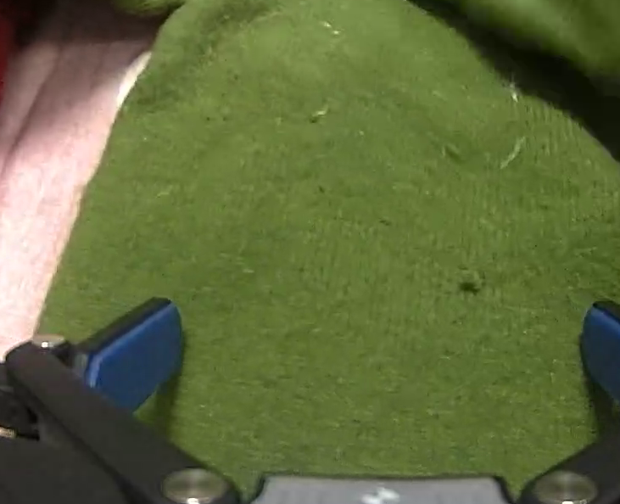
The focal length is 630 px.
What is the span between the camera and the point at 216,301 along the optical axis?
162 millimetres

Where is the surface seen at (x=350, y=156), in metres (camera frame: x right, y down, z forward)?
(0.012, -0.027, 0.180)

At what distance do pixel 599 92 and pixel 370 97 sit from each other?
0.072m

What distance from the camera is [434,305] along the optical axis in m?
0.157

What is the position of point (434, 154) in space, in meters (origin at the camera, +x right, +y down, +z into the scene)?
(0.036, -0.028, 0.177)

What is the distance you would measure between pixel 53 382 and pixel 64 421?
0.033 feet

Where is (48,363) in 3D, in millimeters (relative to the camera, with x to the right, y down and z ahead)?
(-40, 18, 90)

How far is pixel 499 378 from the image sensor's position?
0.482 feet

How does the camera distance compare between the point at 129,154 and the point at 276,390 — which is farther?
the point at 129,154

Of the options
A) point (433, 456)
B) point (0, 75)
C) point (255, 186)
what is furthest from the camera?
point (0, 75)

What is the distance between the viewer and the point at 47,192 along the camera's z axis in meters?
0.200

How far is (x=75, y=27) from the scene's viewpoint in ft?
0.766

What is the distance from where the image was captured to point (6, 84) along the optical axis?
222 millimetres

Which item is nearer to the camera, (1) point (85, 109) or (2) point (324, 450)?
(2) point (324, 450)

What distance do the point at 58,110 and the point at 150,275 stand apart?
9.1 centimetres

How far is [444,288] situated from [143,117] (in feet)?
0.344

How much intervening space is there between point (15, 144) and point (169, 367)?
0.411 ft

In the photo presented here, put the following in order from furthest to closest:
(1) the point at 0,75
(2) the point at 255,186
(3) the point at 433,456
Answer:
(1) the point at 0,75
(2) the point at 255,186
(3) the point at 433,456

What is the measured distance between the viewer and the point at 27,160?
20.6 centimetres

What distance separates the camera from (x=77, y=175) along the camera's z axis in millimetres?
202

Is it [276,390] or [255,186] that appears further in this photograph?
[255,186]

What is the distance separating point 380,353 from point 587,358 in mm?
50

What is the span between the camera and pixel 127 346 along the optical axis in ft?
0.375
